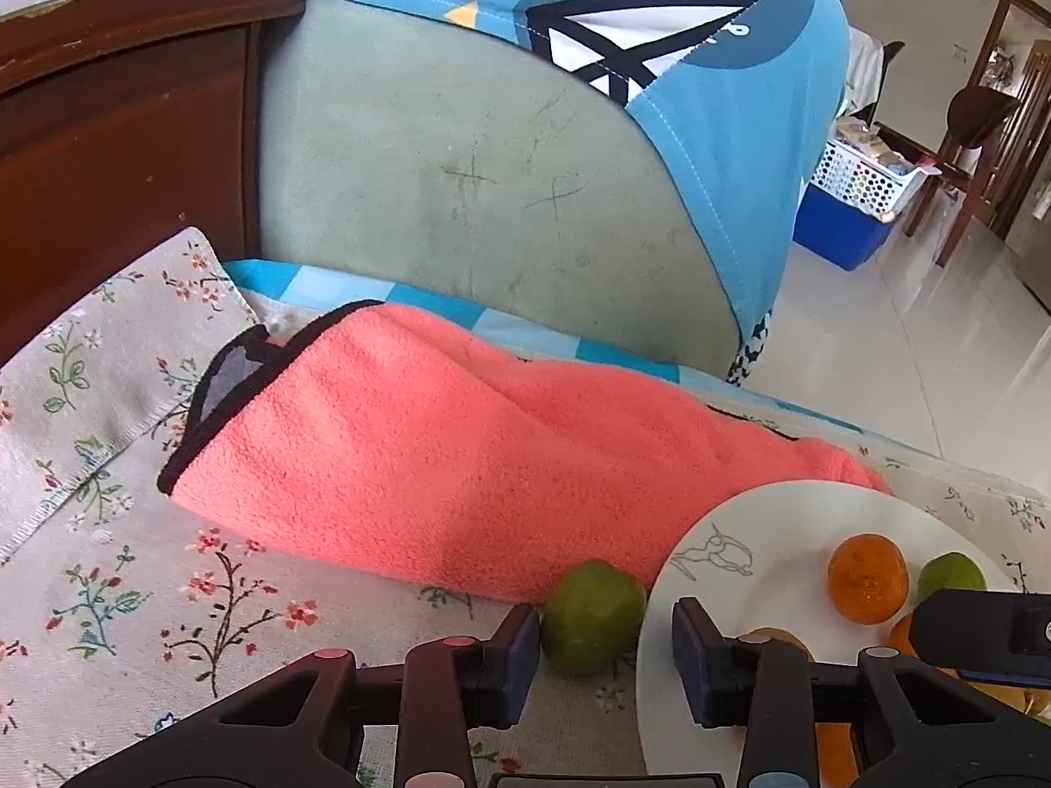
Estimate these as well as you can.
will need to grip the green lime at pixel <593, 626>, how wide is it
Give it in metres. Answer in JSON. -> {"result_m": 0.029}
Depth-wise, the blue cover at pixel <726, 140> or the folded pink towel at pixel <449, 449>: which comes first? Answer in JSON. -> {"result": "folded pink towel"}
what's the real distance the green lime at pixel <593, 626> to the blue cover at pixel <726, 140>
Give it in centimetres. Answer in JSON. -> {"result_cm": 21.9}
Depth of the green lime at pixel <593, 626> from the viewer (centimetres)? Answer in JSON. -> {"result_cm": 16.1}
